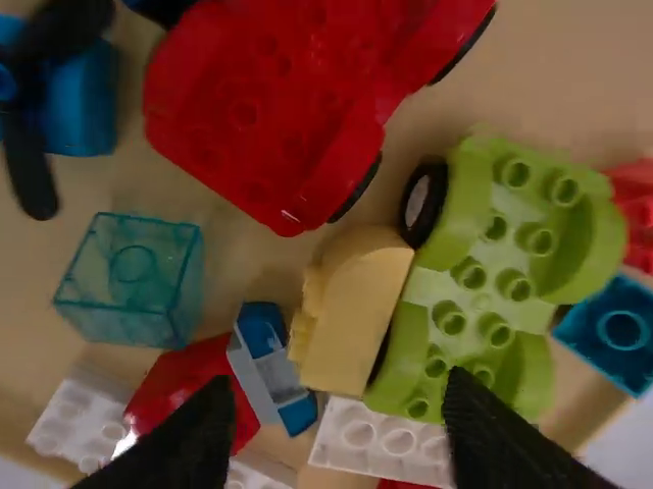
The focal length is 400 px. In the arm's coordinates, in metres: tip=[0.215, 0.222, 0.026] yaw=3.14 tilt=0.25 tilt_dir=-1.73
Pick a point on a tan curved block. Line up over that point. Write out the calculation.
Tan curved block: at (359, 312)
Where the gripper would land: (334, 348)
Offset right in the picture ~ 0.007 m
Offset up in the picture ~ 0.011 m
Picture right, in the arm's axes = (cos(yaw), sin(yaw)) = (cos(3.14), sin(3.14)) = (-1.000, 0.002)
Picture up, in the arm's axes = (-sin(yaw), cos(yaw)) = (-0.002, -1.000)
Move = offset right * picture right + offset up * picture up = 0.007 * (-1.000, 0.002) + 0.011 * (-0.002, -1.000) = (-0.007, -0.011) m
New position = tip + move = (0.215, 0.222) + (-0.007, -0.011) = (0.208, 0.211) m
Distance to move = sqrt((-0.007)**2 + (-0.011)**2) = 0.013 m
Lined up before the move (within 0.02 m)? 0.013 < 0.02, so yes
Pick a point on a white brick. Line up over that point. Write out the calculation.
White brick: at (379, 440)
Where the gripper would land: (334, 348)
Offset right in the picture ~ 0.016 m
Offset up in the picture ~ -0.046 m
Picture right, in the arm's axes = (cos(yaw), sin(yaw)) = (cos(3.14), sin(3.14)) = (-1.000, 0.002)
Picture up, in the arm's axes = (-sin(yaw), cos(yaw)) = (-0.002, -1.000)
Move = offset right * picture right + offset up * picture up = 0.016 * (-1.000, 0.002) + (-0.046) * (-0.002, -1.000) = (-0.016, 0.046) m
New position = tip + move = (0.215, 0.222) + (-0.016, 0.046) = (0.199, 0.268) m
Distance to move = sqrt((-0.016)**2 + 0.046**2) = 0.049 m
Lined up before the move (within 0.02 m)? 0.049 >= 0.02, so no
